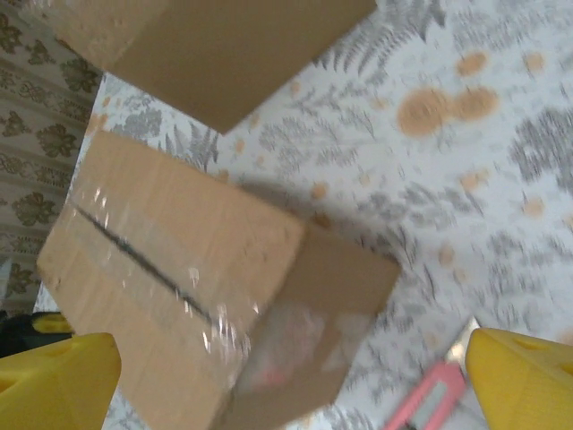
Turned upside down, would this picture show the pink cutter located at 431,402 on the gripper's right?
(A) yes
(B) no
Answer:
(B)
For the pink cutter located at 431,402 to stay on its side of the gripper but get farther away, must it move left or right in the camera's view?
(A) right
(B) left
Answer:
(A)
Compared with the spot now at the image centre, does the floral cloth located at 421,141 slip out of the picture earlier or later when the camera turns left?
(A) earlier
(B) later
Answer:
(A)
